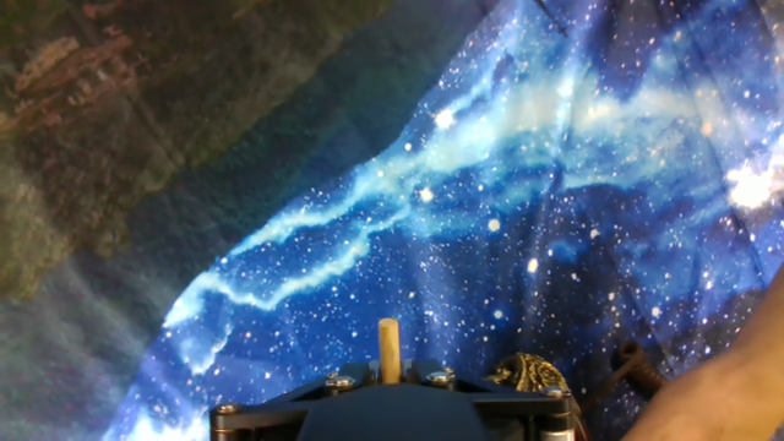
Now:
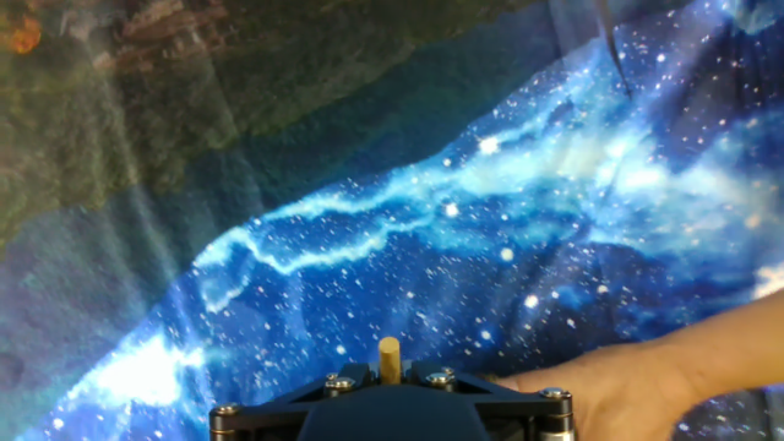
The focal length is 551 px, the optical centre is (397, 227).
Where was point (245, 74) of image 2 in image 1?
[169, 102]
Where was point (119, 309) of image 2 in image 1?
[87, 405]
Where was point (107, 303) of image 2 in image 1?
[70, 403]
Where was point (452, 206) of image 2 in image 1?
[426, 190]
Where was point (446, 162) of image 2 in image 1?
[407, 146]
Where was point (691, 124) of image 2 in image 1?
[624, 49]
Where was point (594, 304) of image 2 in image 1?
[591, 251]
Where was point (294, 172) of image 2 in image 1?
[250, 195]
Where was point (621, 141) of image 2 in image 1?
[569, 79]
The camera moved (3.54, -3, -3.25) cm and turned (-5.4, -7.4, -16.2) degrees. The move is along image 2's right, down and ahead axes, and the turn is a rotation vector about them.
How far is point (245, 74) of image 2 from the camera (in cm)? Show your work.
Same point in image 1: (169, 102)
Lens distortion: small
With the camera's turn undone = (169, 102) rotated by (5.4, 7.4, 16.2) degrees = (292, 4)
Disparity in y = 4 − 74 = -70 px
Pixels from centre = 4 − 227 = -223 px
Depth = (focal length × move down − pixels from centre × move ahead) ÷ disparity = (551 × (-3) − (-223) × (-3.25)) ÷ (-70) = (-1653 − 724.75) ÷ (-70) = -2377.75 ÷ (-70) = 34.0 cm
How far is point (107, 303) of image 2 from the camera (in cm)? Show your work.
Same point in image 1: (70, 403)
Lens distortion: small
With the camera's turn undone = (70, 403) rotated by (5.4, 7.4, 16.2) degrees = (138, 259)
Disparity in y = 259 − 303 = -44 px
Pixels from centre = 259 − 227 = 32 px
Depth = (focal length × move down − pixels from centre × move ahead) ÷ disparity = (551 × (-3) − 32 × (-3.25)) ÷ (-44) = (-1653 − (-104)) ÷ (-44) = -1549 ÷ (-44) = 35.2 cm
